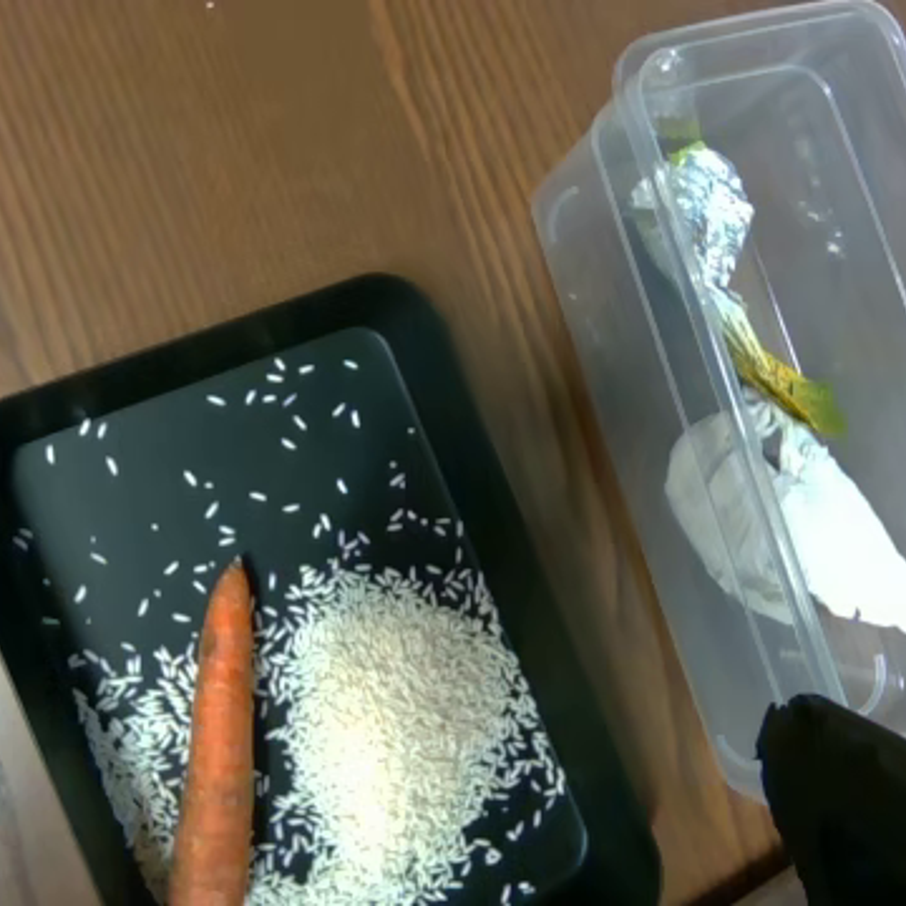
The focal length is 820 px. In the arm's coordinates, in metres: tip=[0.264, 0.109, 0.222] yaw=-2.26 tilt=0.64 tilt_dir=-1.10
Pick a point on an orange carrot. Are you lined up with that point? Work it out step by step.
Orange carrot: pixel (217, 814)
Where the gripper would land if it went straight down: (198, 610)
Offset right in the picture ≈ 0.008 m
Offset up in the picture ≈ -0.071 m
Picture right, in the arm's axes = (cos(yaw), sin(yaw)) = (cos(-2.26), sin(-2.26)) = (-0.636, -0.772)
Picture up, in the arm's axes = (-sin(yaw), cos(yaw)) = (0.772, -0.636)
Move = offset right × picture right + offset up × picture up = 0.008 × (-0.636, -0.772) + (-0.071) × (0.772, -0.636) = (-0.060, 0.039) m
New position = tip + move = (0.264, 0.109) + (-0.060, 0.039) = (0.204, 0.148) m
Length of the move = √((-0.060)² + 0.039²) = 0.072 m
Lined up (within 0.02 m)? 0.072 ≥ 0.02, so no
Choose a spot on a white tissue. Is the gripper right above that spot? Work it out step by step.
White tissue: pixel (864, 582)
Where the gripper would land if it went straight down: (198, 610)
Offset right in the picture ≈ 0.281 m
Offset up in the picture ≈ 0.011 m
Picture right, in the arm's axes = (cos(yaw), sin(yaw)) = (cos(-2.26), sin(-2.26)) = (-0.636, -0.772)
Picture up, in the arm's axes = (-sin(yaw), cos(yaw)) = (0.772, -0.636)
Move = offset right × picture right + offset up × picture up = 0.281 × (-0.636, -0.772) + 0.011 × (0.772, -0.636) = (-0.170, -0.224) m
New position = tip + move = (0.264, 0.109) + (-0.170, -0.224) = (0.094, -0.115) m
Length of the move = √((-0.170)² + (-0.224)²) = 0.281 m
Lined up (within 0.02 m)? 0.281 ≥ 0.02, so no
